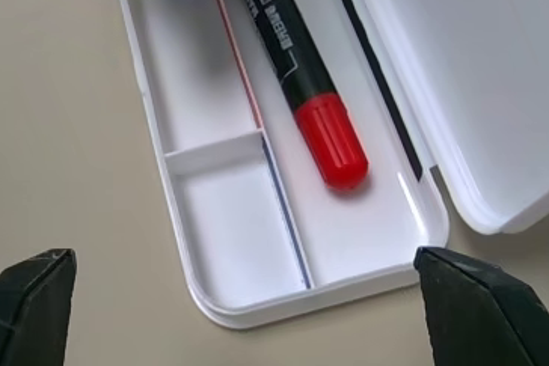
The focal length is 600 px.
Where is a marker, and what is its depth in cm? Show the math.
Position in the image: (315, 101)
Edges: (273, 64), (314, 45)
Apparent span = √((314 − 273)² + (64 − 45)²) = 45 px
Real span ≈ 1.6 cm
Depth = focal length × real span ÷ apparent span = 600 × 1.6 ÷ 45 = 21.3 cm
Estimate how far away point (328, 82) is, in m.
0.209
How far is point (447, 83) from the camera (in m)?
0.190
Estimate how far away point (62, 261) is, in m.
0.113
